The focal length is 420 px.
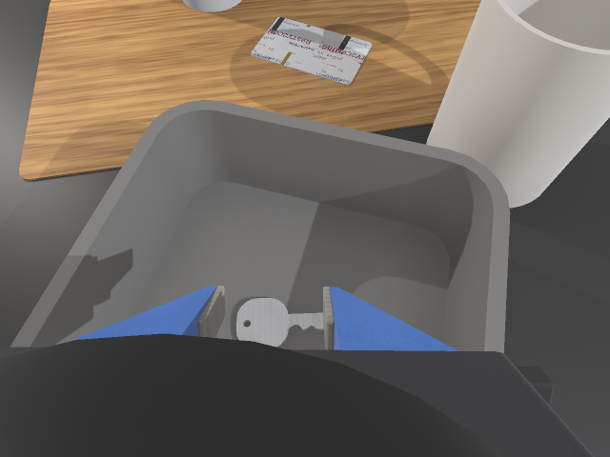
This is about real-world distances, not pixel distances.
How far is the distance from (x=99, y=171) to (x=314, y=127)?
0.158 meters

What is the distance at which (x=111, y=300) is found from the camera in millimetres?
202

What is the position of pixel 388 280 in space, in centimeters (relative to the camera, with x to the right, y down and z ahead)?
(4.8, 3.0, 23.8)

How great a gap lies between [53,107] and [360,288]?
25.8 centimetres

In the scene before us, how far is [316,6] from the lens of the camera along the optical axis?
366 millimetres

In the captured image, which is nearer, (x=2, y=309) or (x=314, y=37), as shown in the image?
(x=2, y=309)

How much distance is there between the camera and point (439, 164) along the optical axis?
0.668ft

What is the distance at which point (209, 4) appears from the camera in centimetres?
35.4

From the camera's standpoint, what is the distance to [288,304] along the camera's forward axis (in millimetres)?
230

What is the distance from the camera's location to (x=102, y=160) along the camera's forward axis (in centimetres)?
28.1

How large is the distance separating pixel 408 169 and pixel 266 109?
0.135 meters

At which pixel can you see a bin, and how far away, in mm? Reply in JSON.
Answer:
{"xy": [287, 229], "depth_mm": 253}

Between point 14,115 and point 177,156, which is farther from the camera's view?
point 14,115

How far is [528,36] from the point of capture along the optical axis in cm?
17.4

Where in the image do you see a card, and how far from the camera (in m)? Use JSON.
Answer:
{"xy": [313, 50], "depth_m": 0.336}

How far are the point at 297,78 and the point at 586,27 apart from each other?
0.607 feet

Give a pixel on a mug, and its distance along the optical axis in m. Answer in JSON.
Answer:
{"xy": [528, 89], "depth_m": 0.189}

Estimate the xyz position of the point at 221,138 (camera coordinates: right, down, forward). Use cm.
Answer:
(-4.7, -5.1, 23.4)

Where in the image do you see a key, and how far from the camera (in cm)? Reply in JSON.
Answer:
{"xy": [272, 321], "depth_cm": 22.2}

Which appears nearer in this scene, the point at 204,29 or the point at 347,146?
the point at 347,146

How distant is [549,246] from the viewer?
252 mm
